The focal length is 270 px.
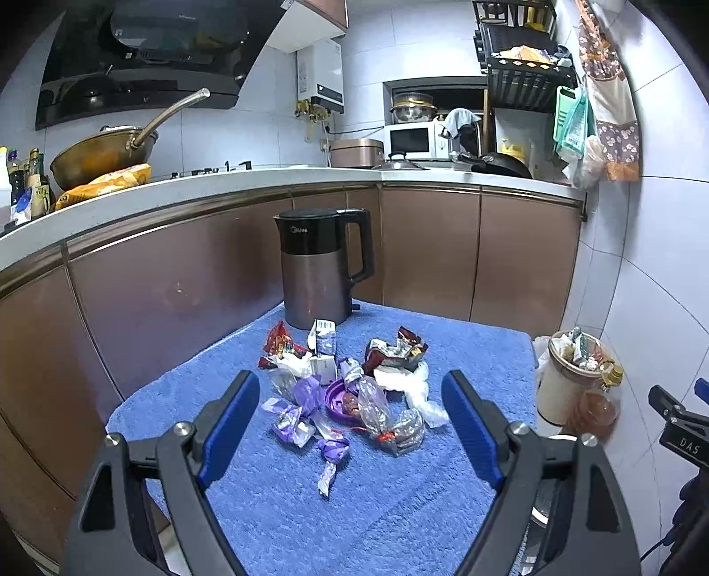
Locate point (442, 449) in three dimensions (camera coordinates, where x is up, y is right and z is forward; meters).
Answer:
(-0.185, 0.111, 0.280)

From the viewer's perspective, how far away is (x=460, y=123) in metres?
1.099

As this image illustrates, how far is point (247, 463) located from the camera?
0.890 ft

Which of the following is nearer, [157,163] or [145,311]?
[145,311]

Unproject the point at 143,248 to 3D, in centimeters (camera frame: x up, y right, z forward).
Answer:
(8.4, -35.1, 35.9)

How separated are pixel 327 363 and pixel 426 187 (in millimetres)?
944

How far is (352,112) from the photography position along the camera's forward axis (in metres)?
1.546

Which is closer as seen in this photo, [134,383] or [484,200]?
[134,383]

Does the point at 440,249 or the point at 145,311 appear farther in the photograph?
the point at 440,249

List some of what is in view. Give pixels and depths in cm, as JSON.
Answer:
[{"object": "brown electric kettle", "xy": [319, 270], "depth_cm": 53.5}, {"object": "blue towel-covered table", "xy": [364, 510], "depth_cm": 21.7}]

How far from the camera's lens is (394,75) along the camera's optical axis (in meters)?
1.327

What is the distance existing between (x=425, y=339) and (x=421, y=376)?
15.6 cm

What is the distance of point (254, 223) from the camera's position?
22.84 inches

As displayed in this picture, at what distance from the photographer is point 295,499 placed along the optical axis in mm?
230

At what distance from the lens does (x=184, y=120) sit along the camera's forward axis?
0.777 metres

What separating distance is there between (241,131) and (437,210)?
984 mm

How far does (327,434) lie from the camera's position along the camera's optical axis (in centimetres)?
29.5

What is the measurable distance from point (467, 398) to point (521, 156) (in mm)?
1616
